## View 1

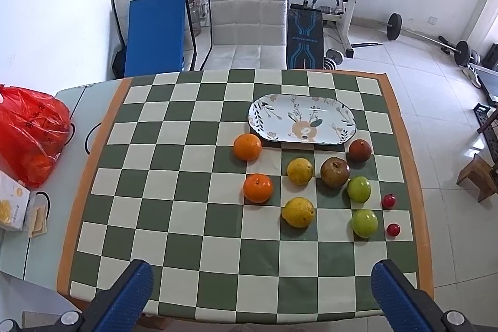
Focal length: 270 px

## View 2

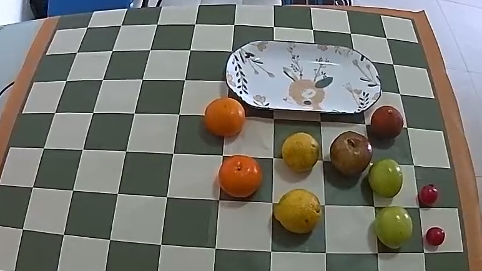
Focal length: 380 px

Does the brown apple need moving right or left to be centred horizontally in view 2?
left
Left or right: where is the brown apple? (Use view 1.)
right
